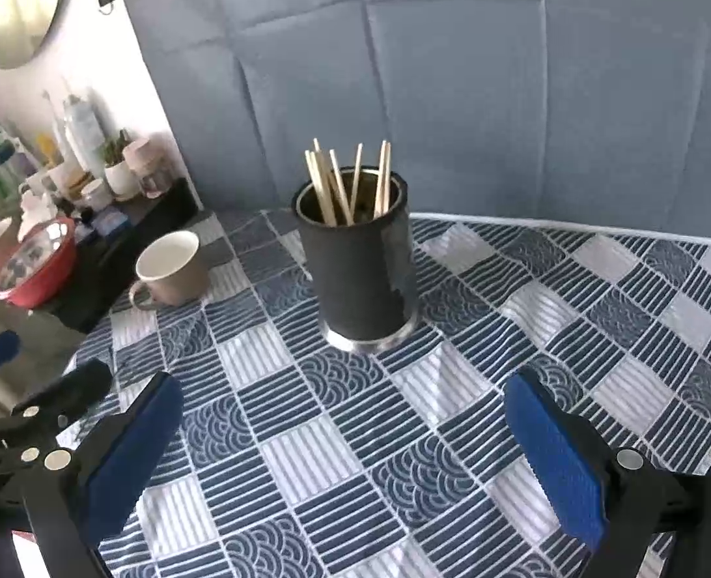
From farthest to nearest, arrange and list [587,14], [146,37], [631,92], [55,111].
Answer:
[55,111], [146,37], [631,92], [587,14]

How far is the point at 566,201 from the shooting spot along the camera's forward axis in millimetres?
487

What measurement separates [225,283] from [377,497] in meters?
0.359

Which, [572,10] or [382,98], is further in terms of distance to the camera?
[382,98]

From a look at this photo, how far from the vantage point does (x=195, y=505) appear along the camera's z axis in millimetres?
322

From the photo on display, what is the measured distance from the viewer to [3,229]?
571 millimetres

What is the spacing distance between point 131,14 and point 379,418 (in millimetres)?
666

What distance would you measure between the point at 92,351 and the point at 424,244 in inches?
19.67

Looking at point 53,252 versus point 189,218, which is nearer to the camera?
point 53,252

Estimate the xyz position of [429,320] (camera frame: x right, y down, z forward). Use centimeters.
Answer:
(8.4, 3.6, 45.0)

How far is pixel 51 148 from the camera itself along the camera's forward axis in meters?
0.632

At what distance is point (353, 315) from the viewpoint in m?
0.402

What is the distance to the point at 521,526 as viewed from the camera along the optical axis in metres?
0.272

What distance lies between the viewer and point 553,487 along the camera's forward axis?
8.2 centimetres

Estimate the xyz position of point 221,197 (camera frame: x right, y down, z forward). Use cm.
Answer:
(-24.0, -16.1, 67.6)

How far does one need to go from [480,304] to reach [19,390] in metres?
1.120

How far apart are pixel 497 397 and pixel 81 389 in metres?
0.344

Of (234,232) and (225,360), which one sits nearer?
(225,360)

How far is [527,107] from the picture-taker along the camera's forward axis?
0.411 m

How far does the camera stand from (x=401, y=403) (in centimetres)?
38.1

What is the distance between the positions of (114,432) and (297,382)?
1.119 ft

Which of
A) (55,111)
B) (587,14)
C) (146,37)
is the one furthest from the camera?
(55,111)

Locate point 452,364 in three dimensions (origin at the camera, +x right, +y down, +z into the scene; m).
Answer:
(0.100, 0.078, 0.402)
